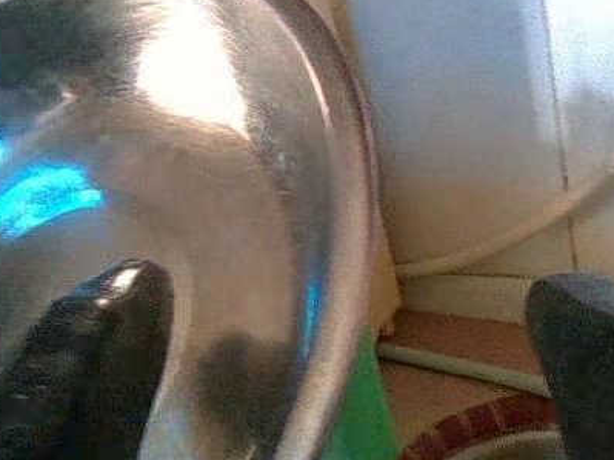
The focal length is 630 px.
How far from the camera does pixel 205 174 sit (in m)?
0.14

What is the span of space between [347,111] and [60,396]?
59 millimetres

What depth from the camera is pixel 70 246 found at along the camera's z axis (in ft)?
0.51

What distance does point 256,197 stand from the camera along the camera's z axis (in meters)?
0.13

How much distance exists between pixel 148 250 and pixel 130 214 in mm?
14

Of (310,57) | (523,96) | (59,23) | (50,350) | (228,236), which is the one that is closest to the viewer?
(50,350)

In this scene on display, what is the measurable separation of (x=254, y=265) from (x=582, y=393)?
6.4 cm

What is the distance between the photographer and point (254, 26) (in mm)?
121

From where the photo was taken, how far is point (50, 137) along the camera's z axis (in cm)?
16.5

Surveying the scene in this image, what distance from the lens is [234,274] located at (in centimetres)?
12.6

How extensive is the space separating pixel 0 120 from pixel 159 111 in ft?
0.17

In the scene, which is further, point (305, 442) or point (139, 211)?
point (139, 211)

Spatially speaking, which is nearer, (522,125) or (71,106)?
(71,106)

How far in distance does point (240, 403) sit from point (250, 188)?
4.5 centimetres

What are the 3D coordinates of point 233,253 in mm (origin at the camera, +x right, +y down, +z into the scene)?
(-16, 5, 129)

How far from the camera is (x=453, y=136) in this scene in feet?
1.33

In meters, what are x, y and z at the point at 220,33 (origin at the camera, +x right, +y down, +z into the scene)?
(-0.019, -0.042, 0.133)

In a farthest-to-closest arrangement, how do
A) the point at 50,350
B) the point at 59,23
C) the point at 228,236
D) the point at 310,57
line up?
the point at 59,23, the point at 228,236, the point at 310,57, the point at 50,350

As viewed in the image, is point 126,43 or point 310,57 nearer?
point 310,57

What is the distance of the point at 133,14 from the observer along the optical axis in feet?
0.48

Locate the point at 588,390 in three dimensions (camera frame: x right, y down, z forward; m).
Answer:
(0.038, 0.021, 0.083)

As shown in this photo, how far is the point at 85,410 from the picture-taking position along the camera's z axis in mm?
67

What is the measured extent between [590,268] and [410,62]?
171 mm
